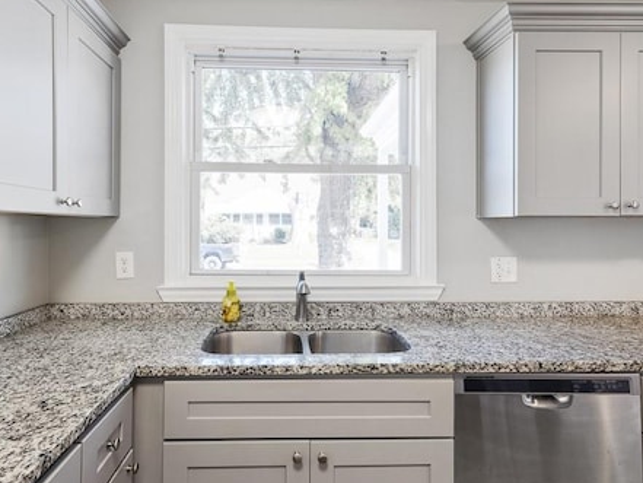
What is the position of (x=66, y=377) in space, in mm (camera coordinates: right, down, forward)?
(-686, 365, 1320)

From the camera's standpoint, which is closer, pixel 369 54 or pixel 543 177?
pixel 543 177

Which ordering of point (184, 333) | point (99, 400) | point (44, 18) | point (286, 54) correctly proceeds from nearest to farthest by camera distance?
point (99, 400)
point (44, 18)
point (184, 333)
point (286, 54)

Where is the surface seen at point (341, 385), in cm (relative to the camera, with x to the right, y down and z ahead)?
(6, 44, 152)

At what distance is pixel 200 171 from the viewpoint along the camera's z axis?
7.29 feet

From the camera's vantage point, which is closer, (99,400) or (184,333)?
(99,400)

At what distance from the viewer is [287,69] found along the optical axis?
227cm

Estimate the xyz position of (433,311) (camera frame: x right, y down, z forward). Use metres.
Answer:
(0.49, 0.31, 2.23)

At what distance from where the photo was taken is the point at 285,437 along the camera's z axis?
1.50m

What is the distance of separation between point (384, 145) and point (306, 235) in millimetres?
543

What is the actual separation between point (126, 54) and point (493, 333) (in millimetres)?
1889

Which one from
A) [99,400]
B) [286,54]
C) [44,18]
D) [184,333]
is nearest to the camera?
[99,400]

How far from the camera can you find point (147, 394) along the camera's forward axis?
4.87 feet

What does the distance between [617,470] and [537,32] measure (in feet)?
5.01

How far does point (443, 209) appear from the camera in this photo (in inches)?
89.0

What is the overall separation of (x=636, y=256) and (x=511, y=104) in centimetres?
97

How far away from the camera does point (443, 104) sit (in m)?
2.26

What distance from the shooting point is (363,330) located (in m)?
2.10

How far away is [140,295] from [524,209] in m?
1.60

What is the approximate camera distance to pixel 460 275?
2.26m

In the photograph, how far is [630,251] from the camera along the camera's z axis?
7.56ft

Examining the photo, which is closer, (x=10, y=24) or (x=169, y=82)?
(x=10, y=24)

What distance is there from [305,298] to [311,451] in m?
0.70
